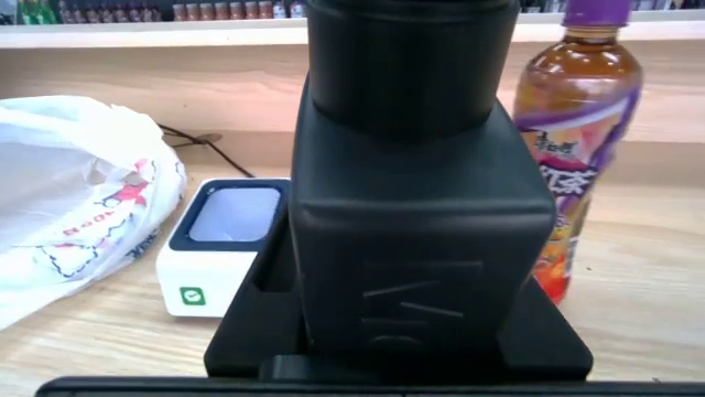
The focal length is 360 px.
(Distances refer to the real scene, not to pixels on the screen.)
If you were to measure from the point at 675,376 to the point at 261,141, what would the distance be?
55.0 centimetres

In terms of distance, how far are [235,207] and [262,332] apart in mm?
250

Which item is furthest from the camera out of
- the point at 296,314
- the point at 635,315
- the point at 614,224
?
the point at 614,224

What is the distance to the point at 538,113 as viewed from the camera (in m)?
0.204

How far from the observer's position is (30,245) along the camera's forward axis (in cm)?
38.0

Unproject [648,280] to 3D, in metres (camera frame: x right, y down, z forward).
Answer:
(0.258, 0.069, 0.307)

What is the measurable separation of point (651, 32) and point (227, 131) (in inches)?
23.66

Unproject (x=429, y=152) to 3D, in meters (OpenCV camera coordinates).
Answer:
(0.012, -0.007, 0.056)

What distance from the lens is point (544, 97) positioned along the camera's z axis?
7.94 inches

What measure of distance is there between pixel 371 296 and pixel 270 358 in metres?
0.025

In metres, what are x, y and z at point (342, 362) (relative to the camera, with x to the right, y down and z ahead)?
(-0.002, 0.031, 0.069)

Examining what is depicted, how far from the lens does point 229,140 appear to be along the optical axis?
0.602 metres

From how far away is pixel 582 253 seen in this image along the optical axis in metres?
0.338

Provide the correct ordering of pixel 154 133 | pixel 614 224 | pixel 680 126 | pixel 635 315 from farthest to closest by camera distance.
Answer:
pixel 680 126 → pixel 154 133 → pixel 614 224 → pixel 635 315

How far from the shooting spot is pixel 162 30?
48.4cm

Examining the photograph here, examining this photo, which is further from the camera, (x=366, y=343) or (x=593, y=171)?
(x=593, y=171)

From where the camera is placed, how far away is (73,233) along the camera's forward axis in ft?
1.295

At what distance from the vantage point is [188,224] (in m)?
0.292

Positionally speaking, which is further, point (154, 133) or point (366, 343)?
point (154, 133)

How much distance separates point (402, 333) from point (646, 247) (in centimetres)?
39.3

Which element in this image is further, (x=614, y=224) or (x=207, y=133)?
(x=207, y=133)

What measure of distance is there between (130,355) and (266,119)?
0.439 meters

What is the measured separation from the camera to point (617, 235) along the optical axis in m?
0.358
